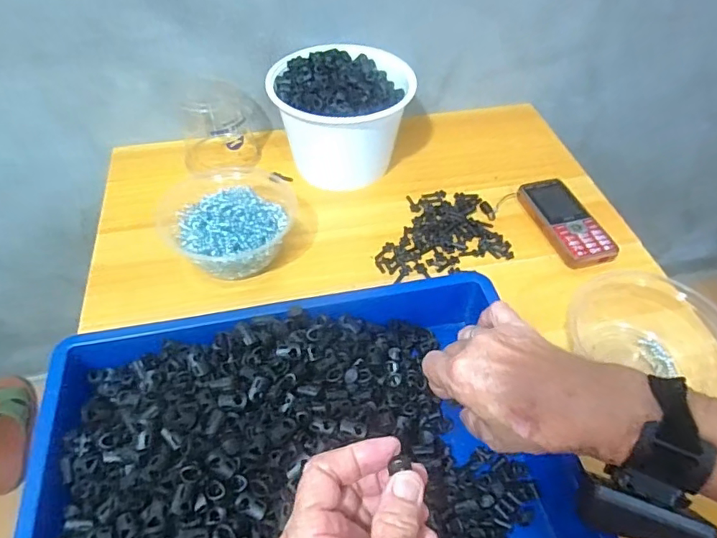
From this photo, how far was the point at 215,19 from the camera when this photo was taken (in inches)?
23.47

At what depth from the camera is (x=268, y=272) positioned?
546 mm

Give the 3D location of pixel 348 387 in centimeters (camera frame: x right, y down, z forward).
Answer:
(-0.8, 9.4, 41.1)

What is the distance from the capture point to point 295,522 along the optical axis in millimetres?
267

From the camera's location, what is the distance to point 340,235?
23.11 inches

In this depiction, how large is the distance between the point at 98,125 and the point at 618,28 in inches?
28.24

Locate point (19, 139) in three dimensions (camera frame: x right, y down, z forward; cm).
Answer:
(-42.9, -16.3, 65.3)

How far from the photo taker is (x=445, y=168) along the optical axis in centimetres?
66.5

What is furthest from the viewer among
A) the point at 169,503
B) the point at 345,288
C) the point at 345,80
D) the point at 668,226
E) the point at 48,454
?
the point at 668,226

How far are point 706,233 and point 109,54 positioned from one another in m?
1.154

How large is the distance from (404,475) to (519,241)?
0.361m

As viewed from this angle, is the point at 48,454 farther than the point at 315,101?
No

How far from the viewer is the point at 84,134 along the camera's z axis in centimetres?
66.7

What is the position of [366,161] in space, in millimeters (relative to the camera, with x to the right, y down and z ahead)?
(9, -130, 625)

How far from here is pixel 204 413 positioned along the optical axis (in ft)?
1.179

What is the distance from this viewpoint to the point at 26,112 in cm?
62.5

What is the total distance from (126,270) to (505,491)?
0.420 m

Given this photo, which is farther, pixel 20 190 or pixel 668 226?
pixel 668 226

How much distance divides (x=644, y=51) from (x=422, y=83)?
34.4cm

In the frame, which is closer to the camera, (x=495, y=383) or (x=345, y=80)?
(x=495, y=383)

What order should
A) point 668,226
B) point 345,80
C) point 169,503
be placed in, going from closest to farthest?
1. point 169,503
2. point 345,80
3. point 668,226

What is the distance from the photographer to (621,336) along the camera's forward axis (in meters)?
0.492

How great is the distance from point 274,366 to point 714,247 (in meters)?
1.139
